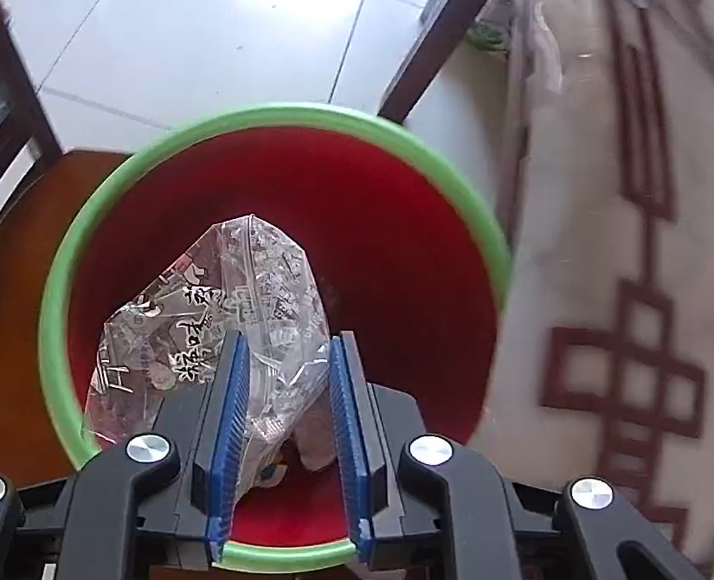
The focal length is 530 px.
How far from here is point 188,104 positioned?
978 mm

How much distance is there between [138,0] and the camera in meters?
1.007

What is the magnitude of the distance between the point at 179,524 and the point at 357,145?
0.254 m

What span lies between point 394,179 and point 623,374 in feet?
0.550

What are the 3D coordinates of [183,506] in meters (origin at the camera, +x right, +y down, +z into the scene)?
(-0.025, 0.034, 0.073)

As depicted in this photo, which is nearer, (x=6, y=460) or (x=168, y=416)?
(x=168, y=416)

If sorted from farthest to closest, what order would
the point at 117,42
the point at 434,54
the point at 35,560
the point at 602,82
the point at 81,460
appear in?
1. the point at 117,42
2. the point at 434,54
3. the point at 602,82
4. the point at 81,460
5. the point at 35,560

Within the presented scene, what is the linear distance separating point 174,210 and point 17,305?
25.0cm

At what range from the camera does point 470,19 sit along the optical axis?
779 mm

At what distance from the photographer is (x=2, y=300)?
1.416 feet

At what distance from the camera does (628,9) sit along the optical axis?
298 mm

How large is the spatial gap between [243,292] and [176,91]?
0.999 meters

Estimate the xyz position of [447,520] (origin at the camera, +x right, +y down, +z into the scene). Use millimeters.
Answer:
(13, 33, 71)

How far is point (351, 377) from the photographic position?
103mm

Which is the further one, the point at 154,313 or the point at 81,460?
the point at 81,460

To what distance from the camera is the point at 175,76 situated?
987 millimetres

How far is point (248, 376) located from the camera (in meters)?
0.113
